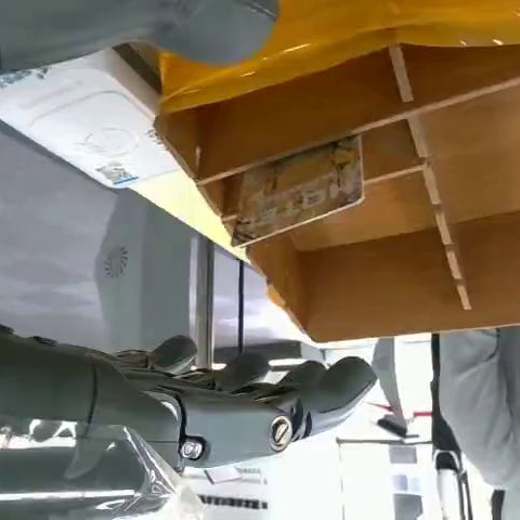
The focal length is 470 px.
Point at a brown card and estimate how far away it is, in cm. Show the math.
Position in the image: (298, 191)
Opposite edges: (232, 211), (362, 168)
Size in pixels = √((362 − 232)² + (211 − 168)²) = 137 px
Physical size ≈ 5.5 cm
Depth = focal length × physical size ÷ size in pixels = 470 × 5.5 ÷ 137 = 18.9 cm
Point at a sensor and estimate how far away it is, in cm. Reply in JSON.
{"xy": [88, 114], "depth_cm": 24.7}
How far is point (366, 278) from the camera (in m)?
0.279
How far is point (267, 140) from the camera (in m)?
0.198
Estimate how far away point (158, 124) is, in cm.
19.6
